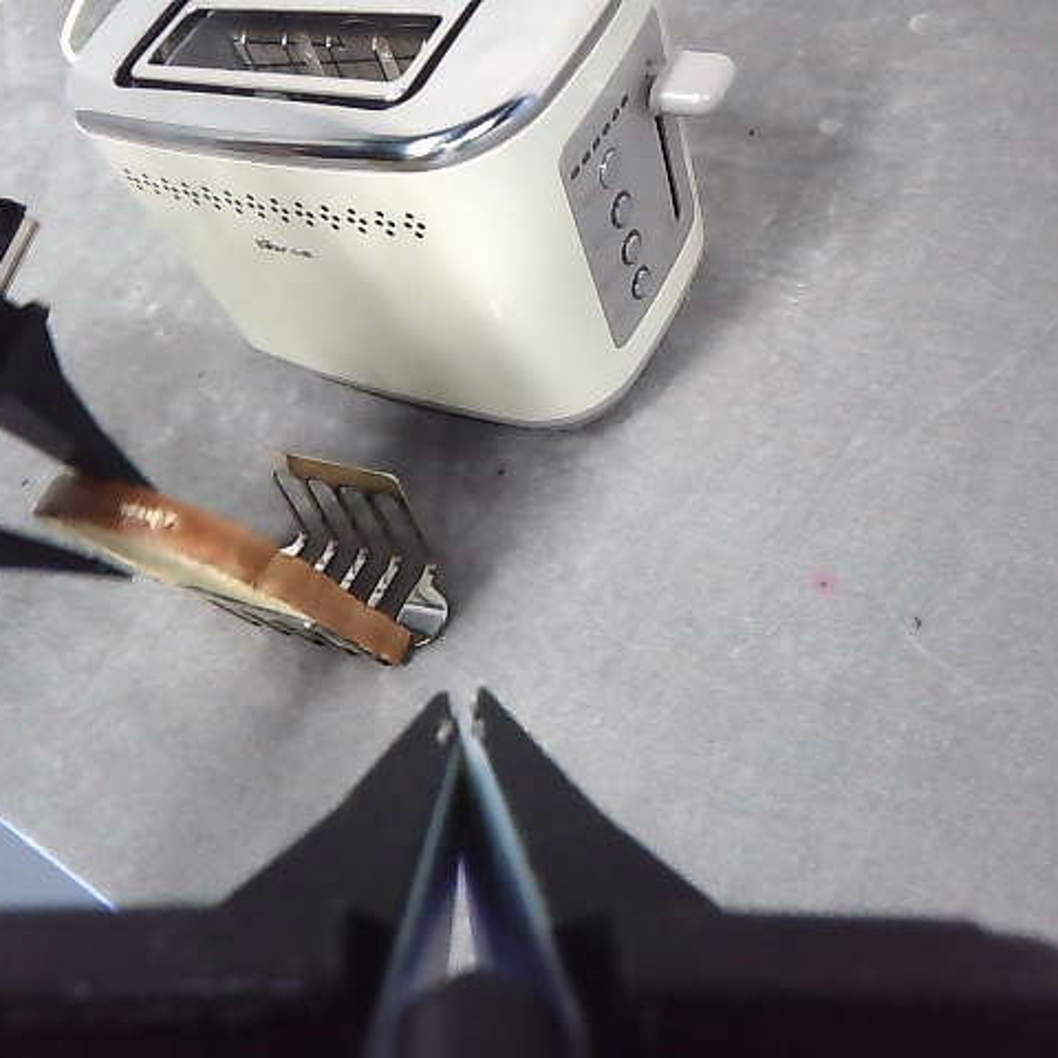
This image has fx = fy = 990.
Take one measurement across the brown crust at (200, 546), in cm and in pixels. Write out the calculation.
Physical size ≈ 15.7 cm
Opposite edges: (52, 485), (407, 631)
Apparent size = √((407 − 52)² + (631 − 485)²) = 384 px
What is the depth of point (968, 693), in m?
0.361
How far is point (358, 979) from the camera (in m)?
0.062
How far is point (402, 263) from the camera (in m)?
0.390
